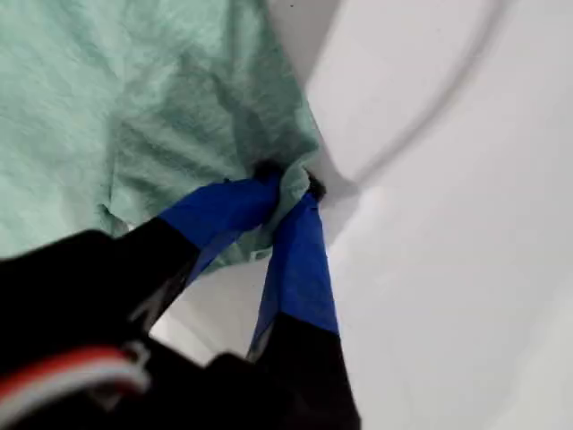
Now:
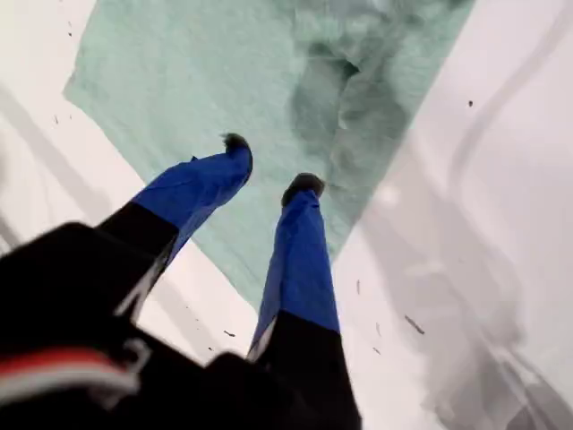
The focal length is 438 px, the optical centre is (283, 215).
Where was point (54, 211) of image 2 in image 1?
out of view
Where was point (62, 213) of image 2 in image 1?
out of view
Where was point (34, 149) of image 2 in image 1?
out of view
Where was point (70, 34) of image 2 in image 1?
out of view
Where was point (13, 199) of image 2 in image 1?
out of view
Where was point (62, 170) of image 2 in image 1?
out of view
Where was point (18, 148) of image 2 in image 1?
out of view
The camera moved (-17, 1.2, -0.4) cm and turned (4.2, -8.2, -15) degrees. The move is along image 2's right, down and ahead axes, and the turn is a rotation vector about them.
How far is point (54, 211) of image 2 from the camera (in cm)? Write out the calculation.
In image 1: out of view, so can't triangulate
Estimated depth: about 44.3 cm
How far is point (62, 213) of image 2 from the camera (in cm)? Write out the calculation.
In image 1: out of view, so can't triangulate
Estimated depth: about 43.8 cm
